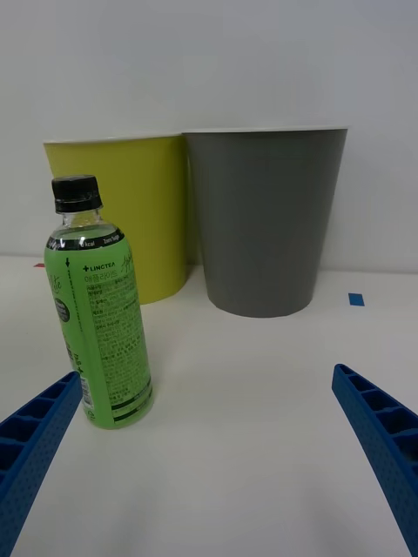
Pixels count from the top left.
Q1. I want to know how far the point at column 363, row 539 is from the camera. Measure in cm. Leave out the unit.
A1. 20.6

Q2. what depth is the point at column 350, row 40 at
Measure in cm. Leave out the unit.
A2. 45.3

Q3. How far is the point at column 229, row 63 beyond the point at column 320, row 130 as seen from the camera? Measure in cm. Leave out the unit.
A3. 14.9

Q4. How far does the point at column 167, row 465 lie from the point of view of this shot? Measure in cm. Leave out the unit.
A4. 26.0

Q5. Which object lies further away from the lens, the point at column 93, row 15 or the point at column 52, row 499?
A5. point at column 93, row 15

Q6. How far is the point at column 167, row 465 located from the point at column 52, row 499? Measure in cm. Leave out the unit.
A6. 8.3

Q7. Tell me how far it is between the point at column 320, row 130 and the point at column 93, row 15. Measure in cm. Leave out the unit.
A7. 40.9

